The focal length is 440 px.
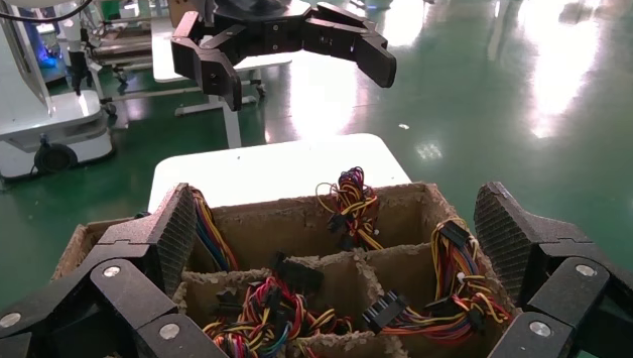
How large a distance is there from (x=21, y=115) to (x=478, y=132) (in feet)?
8.811

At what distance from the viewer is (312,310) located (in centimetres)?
45.6

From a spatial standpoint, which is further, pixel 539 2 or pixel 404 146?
pixel 539 2

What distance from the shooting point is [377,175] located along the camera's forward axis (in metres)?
1.024

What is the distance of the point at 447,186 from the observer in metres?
2.380

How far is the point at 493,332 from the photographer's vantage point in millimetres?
365

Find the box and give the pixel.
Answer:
(276, 226)

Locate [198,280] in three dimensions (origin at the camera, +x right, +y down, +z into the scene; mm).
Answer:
(-117, 100, 430)

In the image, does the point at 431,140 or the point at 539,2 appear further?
the point at 539,2

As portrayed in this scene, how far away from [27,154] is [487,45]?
387.2 cm

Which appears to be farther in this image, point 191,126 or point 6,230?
point 191,126

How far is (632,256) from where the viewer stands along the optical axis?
1916 millimetres

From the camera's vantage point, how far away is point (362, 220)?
47.6 cm

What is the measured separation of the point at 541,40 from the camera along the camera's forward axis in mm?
4278

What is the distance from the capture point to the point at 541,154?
8.545ft

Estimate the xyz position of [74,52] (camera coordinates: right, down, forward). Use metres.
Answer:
(-1.338, -0.696, 2.358)

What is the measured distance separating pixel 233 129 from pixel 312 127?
3.155ft

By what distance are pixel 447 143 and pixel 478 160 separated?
241mm
